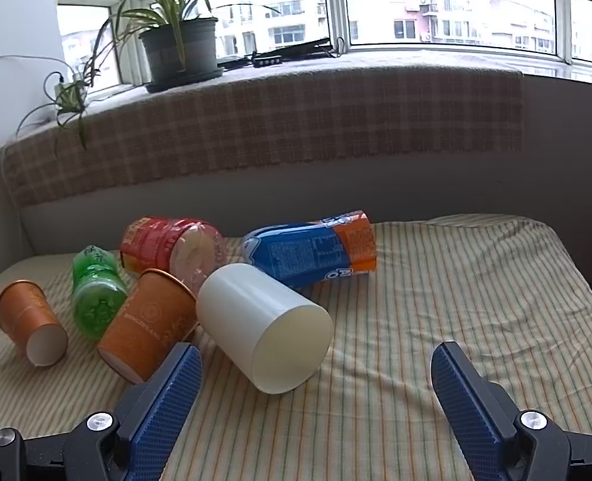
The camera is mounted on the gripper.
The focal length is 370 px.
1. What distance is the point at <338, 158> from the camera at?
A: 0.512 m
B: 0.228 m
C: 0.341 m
A: 0.512 m
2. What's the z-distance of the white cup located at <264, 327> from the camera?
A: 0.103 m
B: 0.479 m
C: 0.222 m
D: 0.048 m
C: 0.222 m
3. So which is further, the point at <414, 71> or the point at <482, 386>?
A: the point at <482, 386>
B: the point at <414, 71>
B: the point at <414, 71>
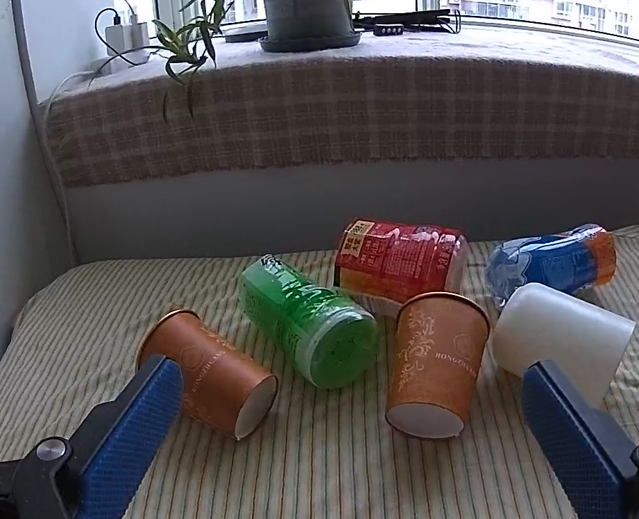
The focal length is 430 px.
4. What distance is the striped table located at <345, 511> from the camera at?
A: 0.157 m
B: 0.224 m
B: 0.224 m
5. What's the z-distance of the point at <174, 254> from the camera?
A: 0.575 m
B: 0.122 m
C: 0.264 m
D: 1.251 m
A: 0.575 m
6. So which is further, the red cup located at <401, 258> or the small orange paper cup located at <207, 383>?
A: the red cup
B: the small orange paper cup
A: the red cup
